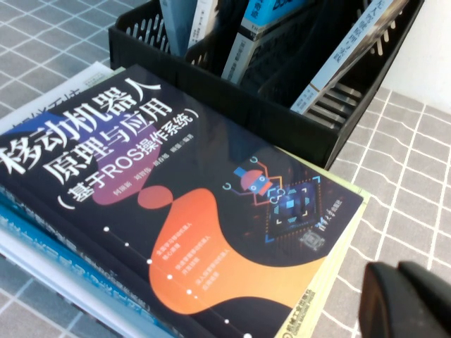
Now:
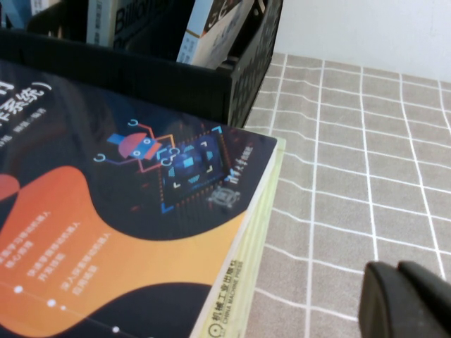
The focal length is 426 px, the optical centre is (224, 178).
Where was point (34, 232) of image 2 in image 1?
[181, 237]
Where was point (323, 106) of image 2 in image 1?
[412, 152]
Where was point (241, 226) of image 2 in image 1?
[320, 267]
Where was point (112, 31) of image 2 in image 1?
[247, 63]
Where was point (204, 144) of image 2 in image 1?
[304, 190]
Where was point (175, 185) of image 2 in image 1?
[278, 222]
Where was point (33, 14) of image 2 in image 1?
[190, 43]
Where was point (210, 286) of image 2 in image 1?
[291, 308]
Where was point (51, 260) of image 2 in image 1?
[191, 261]
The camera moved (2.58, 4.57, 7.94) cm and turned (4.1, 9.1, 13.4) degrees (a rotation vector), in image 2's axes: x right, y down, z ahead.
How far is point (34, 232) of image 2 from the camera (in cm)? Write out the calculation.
Match in image 1: (181, 237)
Lens distortion: small
With the camera's turn undone = (181, 237) rotated by (-4.1, -9.1, -13.4) degrees = (130, 287)
Disparity in x = 130 - 34 = 96 px
Pixels from centre = 130 - 224 = -94 px
Depth = (focal length * move right - pixels from centre * move ahead) / disparity = (426 * 2.58 - (-94) * 7.94) / 96 = (1099.08 - (-746.36)) / 96 = 1845.44 / 96 = 19.2 cm
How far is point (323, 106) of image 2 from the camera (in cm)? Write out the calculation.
Match in image 1: (412, 152)
Lens distortion: small
With the camera's turn undone = (412, 152) rotated by (-4.1, -9.1, -13.4) degrees = (329, 150)
Disparity in y = 150 - 106 = 44 px
Pixels from centre = 150 - 178 = -28 px
Depth = (focal length * move down - pixels from centre * move ahead) / disparity = (426 * 4.57 - (-28) * 7.94) / 44 = (1946.82 - (-222.32)) / 44 = 2169.14 / 44 = 49.3 cm
